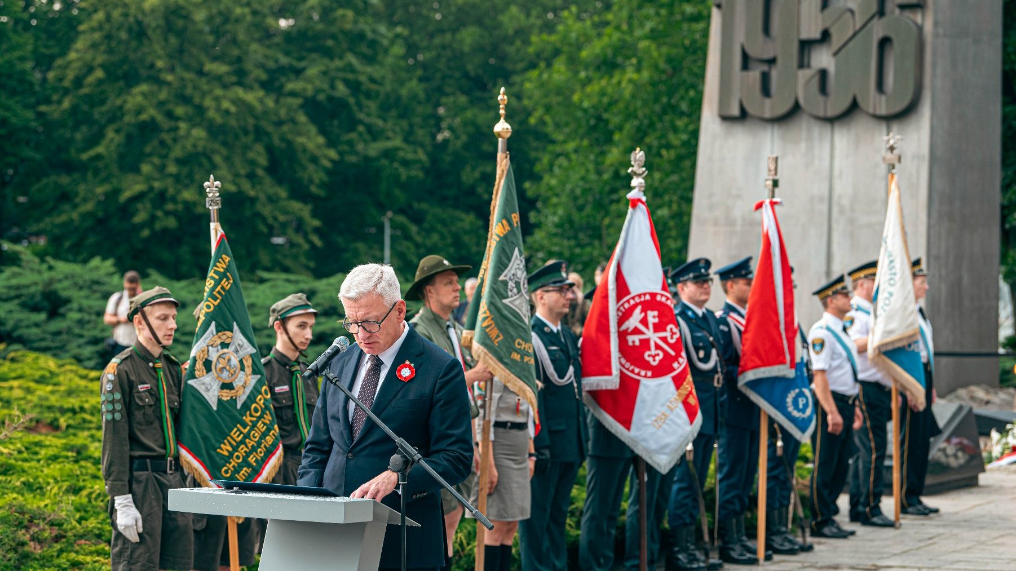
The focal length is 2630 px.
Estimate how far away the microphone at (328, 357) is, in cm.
850.8
